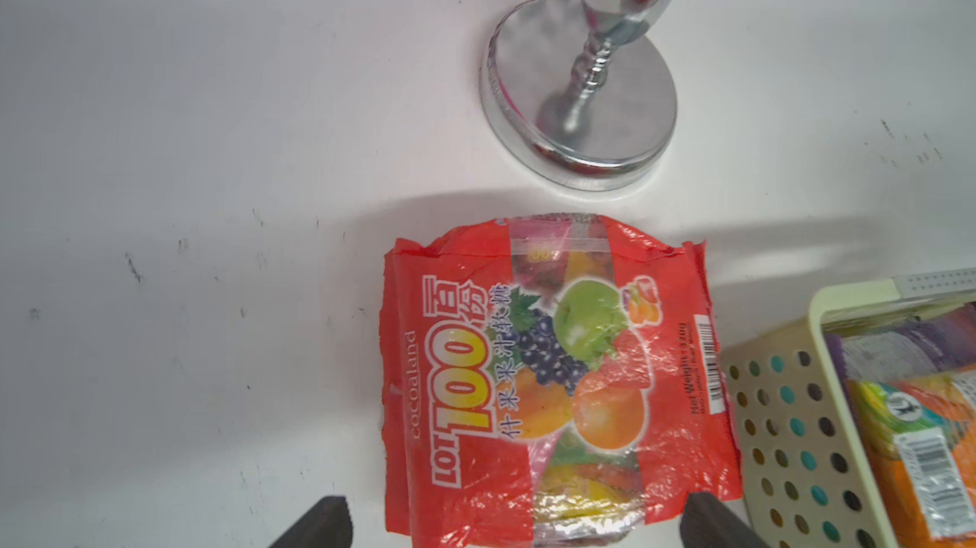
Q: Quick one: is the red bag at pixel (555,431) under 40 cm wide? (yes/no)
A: Yes.
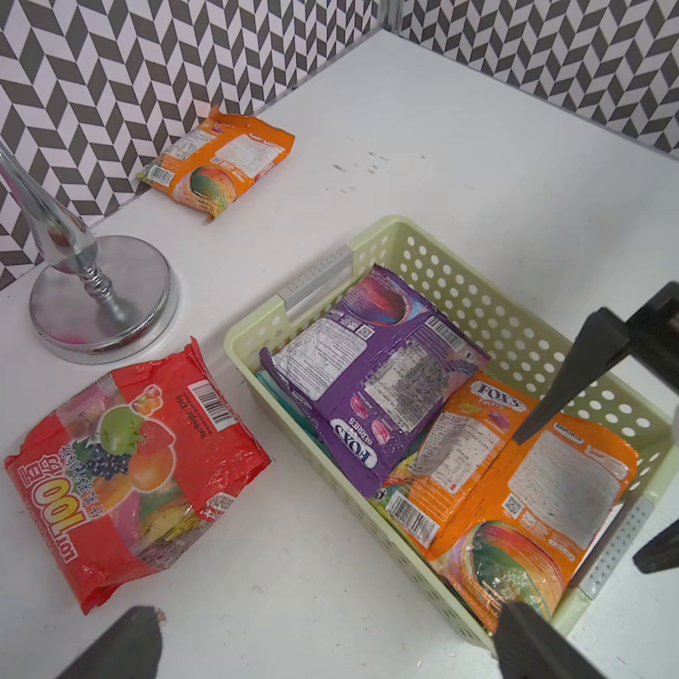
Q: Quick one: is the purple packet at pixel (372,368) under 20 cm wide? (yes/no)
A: Yes.
